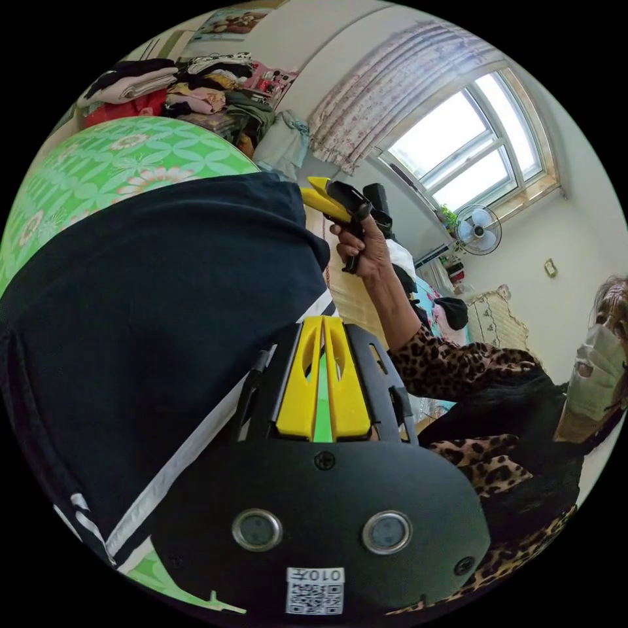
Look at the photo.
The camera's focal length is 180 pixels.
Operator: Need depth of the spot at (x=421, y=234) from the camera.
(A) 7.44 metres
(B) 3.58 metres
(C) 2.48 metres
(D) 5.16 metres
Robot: C
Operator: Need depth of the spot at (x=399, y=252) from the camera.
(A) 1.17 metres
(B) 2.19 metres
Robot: A
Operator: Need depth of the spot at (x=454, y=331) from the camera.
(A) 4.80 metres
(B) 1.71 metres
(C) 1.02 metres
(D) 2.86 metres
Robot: B
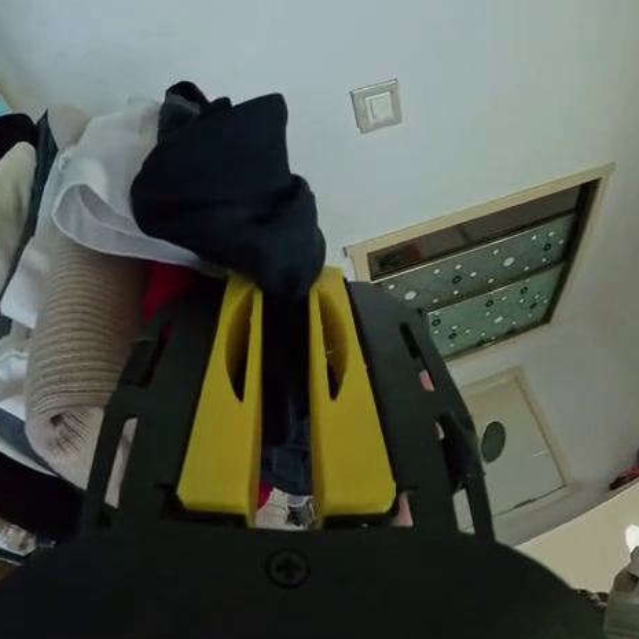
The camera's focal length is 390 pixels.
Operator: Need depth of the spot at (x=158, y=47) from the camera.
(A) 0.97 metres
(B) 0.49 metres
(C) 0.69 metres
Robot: A
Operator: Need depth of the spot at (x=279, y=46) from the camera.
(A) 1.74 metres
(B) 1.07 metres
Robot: B
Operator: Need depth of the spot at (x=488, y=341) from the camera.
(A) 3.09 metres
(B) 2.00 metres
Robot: A
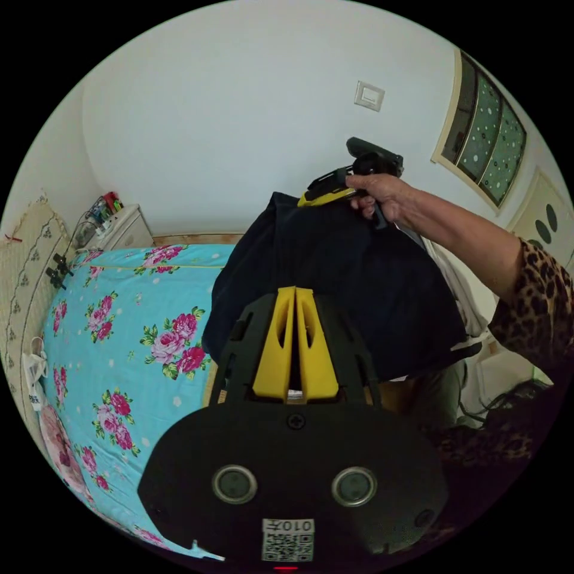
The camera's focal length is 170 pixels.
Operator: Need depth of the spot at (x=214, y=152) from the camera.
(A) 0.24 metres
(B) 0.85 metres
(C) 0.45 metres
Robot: B
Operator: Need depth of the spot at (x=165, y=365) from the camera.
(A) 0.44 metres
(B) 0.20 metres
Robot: A
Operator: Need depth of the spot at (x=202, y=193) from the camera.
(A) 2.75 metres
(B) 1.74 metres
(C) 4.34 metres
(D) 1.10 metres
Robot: D
